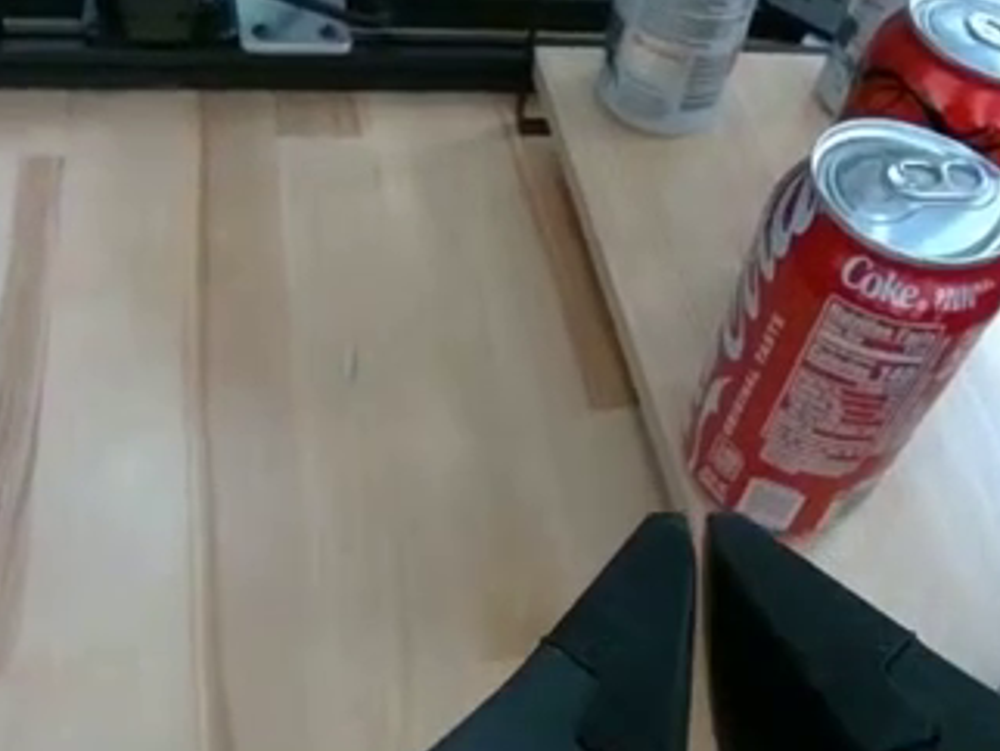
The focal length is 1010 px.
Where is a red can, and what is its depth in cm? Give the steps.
Location: (883, 256)
Opposite edges: (742, 275), (948, 378)
Apparent span = √((948 − 742)² + (378 − 275)²) = 230 px
Actual span ≈ 5.9 cm
Distance from the camera = focal length × actual span ÷ apparent span = 1010 × 5.9 ÷ 230 = 25.9 cm
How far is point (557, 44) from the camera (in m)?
0.517
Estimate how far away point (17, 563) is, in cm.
31.7
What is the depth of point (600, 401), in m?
0.404
